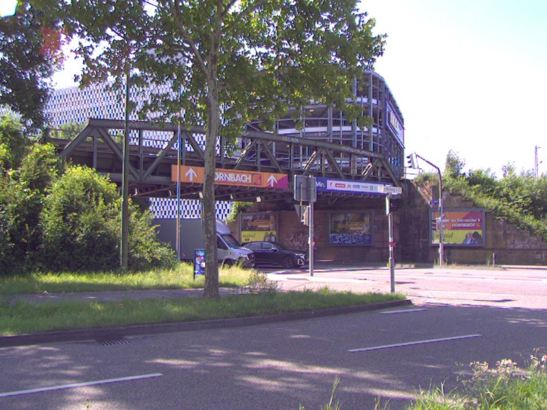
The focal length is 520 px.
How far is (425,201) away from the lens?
43.9 meters

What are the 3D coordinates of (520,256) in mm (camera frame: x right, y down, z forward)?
(18156, 3757, 41329)

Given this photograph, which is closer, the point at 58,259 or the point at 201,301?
the point at 201,301

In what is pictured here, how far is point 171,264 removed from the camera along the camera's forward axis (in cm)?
2337

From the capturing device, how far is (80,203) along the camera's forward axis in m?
21.8

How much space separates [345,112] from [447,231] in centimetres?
3079

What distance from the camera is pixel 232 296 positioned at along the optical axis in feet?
39.7

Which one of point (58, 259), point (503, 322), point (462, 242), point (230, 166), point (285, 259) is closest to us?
point (503, 322)

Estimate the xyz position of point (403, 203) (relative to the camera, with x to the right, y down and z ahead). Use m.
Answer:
(10.45, -0.10, 44.33)

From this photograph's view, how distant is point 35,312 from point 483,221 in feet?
125

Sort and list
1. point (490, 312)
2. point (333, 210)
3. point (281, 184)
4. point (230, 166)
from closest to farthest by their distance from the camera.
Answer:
point (490, 312) → point (230, 166) → point (281, 184) → point (333, 210)

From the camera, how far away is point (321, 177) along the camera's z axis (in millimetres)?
39399

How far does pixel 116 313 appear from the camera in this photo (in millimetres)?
9510

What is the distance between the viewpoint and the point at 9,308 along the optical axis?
405 inches

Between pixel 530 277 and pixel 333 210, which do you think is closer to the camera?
pixel 530 277

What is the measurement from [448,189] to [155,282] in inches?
1266

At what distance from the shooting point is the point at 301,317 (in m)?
11.0

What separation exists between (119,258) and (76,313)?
1090 centimetres

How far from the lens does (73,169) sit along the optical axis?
81.7 ft

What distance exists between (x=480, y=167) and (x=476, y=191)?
6.46m

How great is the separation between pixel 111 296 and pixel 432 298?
914 centimetres

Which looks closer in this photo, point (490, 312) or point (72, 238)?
point (490, 312)

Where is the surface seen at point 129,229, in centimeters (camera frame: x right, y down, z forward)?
(-672, 109, 2372)
